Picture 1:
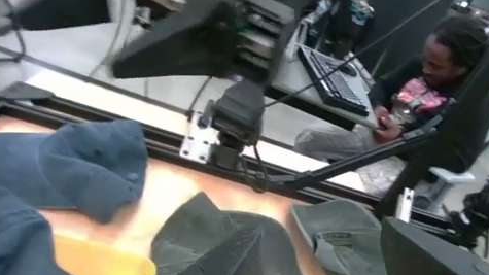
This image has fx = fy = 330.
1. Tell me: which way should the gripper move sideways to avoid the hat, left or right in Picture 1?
right
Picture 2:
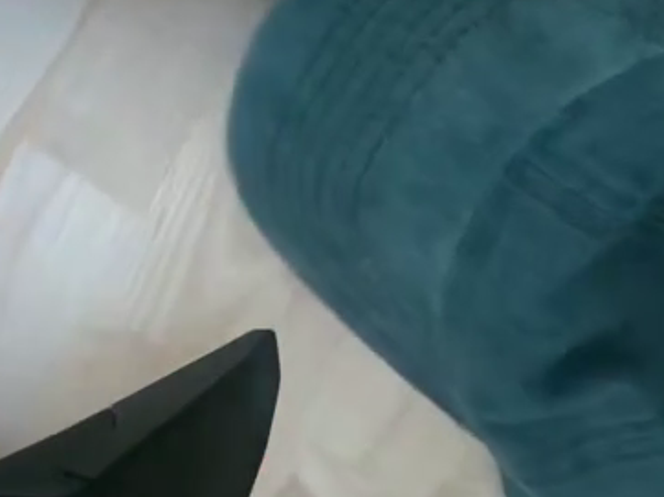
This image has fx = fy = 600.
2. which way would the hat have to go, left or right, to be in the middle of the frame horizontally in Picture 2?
left
